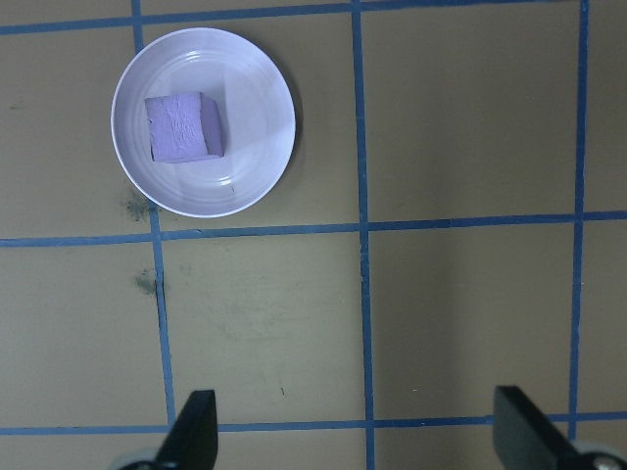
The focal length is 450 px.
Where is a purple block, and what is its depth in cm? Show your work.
Pixel: (183, 121)
Opposite edges: (150, 132), (219, 123)
Span in pixels = √((219 − 150)² + (132 − 123)²) = 70 px
Actual span ≈ 7.3 cm
Depth = focal length × actual span ÷ span in pixels = 450 × 7.3 ÷ 70 = 46.9 cm
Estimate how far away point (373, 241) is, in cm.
52.0
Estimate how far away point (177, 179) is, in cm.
51.2
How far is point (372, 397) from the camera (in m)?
0.54
